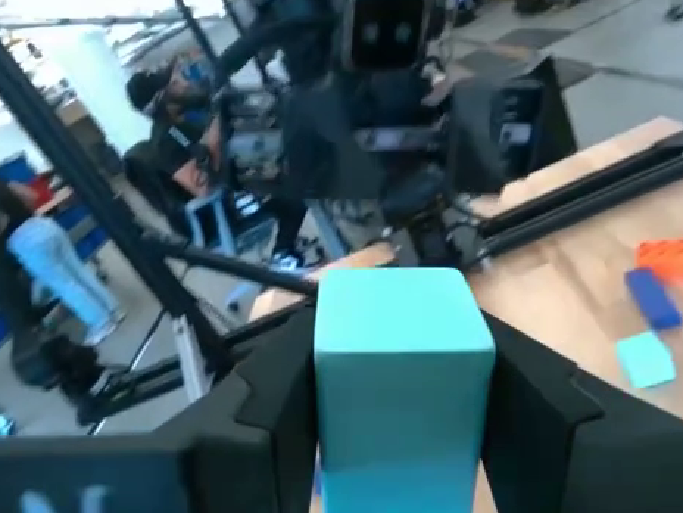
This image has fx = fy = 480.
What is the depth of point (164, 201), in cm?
218.3
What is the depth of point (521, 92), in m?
0.279
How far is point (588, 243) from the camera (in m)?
0.562
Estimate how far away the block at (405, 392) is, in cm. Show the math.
Actual size ≈ 3.0 cm
Opposite edges: (317, 392), (486, 392)
Size in the image = 486 − 317 = 169 px
Distance = focal length × actual size ÷ size in the image = 480 × 3.0 ÷ 169 = 8.5 cm
